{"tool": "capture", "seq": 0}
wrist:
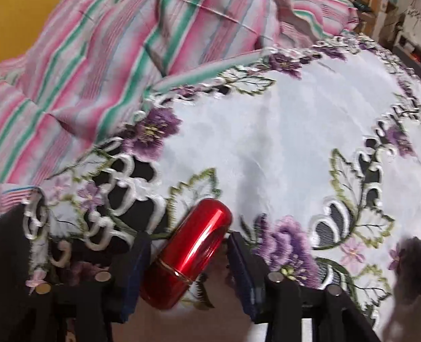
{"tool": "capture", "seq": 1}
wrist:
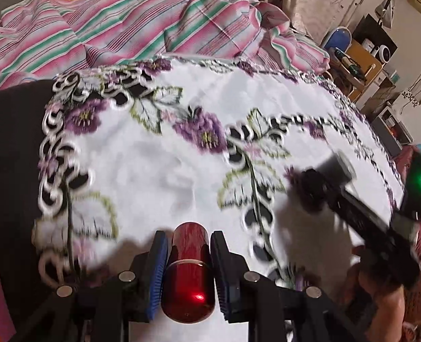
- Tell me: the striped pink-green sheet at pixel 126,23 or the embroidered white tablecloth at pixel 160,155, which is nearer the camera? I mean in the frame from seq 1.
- The embroidered white tablecloth
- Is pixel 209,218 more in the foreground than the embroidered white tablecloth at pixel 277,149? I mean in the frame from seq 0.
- Yes
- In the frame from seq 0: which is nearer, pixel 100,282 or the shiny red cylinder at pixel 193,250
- Pixel 100,282
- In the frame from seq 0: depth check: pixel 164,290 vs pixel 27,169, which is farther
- Pixel 27,169
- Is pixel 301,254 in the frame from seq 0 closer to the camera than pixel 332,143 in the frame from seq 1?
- Yes
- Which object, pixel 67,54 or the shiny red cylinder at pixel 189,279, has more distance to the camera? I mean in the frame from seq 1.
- Pixel 67,54
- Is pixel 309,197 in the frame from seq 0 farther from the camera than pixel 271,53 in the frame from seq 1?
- No
